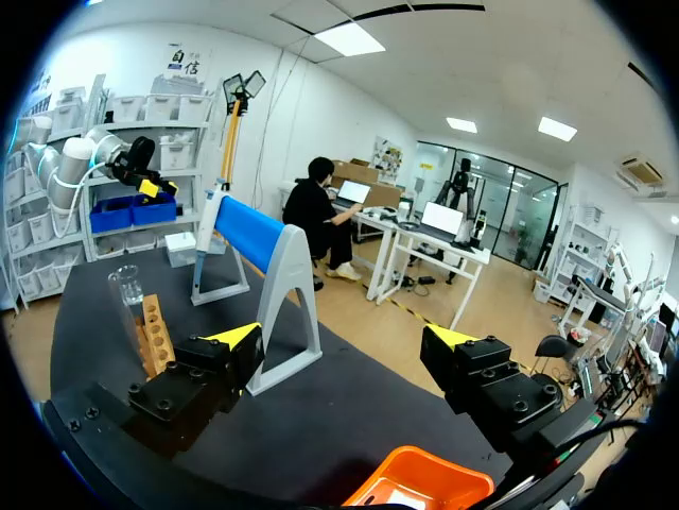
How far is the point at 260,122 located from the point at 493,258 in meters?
5.09

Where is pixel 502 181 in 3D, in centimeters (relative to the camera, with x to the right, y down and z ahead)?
(382.7, -162.2, 425.9)

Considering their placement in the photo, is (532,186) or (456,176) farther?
(532,186)

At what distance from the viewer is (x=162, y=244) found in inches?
61.91

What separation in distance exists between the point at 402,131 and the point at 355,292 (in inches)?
167.91

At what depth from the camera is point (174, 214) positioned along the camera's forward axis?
1.46 m

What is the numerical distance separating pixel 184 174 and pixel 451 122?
4668 millimetres

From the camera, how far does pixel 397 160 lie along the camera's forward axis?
4.90m

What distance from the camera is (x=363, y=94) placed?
332.5 cm

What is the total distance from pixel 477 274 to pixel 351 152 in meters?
3.09

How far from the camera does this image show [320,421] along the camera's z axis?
0.884 ft

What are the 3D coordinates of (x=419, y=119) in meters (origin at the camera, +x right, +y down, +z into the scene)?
(1.698, -2.894, 4.247)

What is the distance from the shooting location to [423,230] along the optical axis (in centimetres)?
176.4

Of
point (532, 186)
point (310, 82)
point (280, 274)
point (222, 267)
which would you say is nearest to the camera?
point (280, 274)

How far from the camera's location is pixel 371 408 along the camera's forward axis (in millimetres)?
304

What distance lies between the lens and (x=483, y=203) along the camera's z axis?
15.323ft

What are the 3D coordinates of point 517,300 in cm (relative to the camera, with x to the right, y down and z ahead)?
(252.4, 75.6, 248.6)

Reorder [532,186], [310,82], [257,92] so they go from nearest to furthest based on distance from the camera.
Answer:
[257,92] < [310,82] < [532,186]

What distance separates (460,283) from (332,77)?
142.18 inches

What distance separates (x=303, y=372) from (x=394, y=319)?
5.329 ft

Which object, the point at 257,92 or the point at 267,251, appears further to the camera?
the point at 257,92

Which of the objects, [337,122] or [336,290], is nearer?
[336,290]

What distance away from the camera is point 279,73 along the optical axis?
2.11 metres
